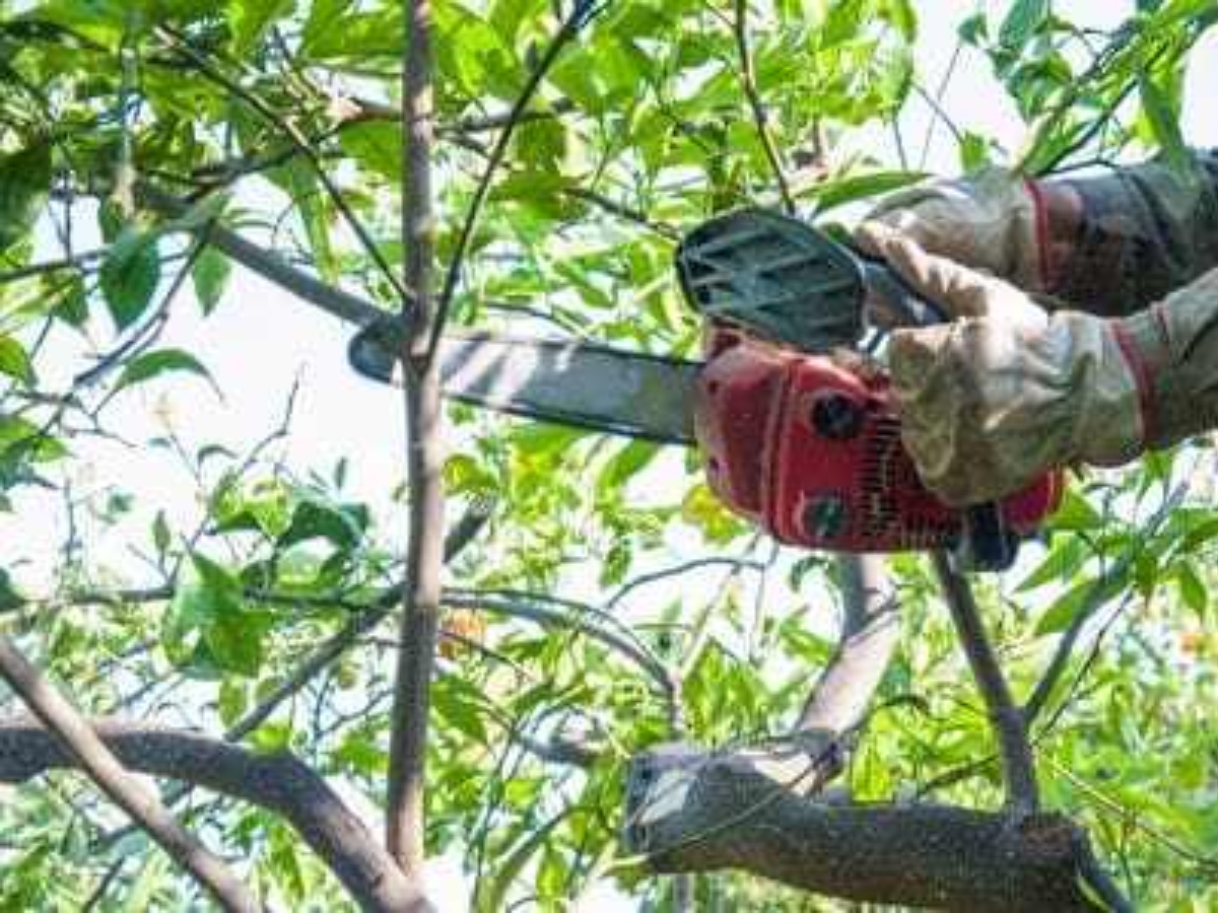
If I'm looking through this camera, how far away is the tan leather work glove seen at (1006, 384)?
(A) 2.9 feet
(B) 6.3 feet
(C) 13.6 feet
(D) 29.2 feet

(B) 6.3 feet

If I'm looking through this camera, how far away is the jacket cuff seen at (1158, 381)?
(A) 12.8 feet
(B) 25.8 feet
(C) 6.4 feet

(C) 6.4 feet

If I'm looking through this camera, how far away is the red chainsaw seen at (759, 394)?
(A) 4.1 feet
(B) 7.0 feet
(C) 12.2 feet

(B) 7.0 feet

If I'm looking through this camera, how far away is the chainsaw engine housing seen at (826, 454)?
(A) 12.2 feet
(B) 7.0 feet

(B) 7.0 feet

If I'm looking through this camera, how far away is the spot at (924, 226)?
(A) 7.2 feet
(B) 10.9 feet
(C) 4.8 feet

(A) 7.2 feet

